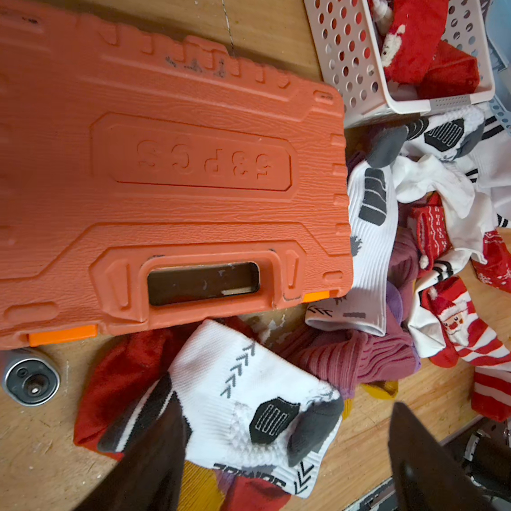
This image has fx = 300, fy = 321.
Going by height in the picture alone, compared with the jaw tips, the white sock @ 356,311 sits higher.
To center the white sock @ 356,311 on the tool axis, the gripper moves 7 cm right and 10 cm down.
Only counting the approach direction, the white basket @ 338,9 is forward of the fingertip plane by 30 cm.
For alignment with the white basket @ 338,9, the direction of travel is right.
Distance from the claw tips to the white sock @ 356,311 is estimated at 22 cm.
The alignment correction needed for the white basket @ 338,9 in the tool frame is 5 cm right and 15 cm up.
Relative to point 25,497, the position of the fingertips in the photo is higher.
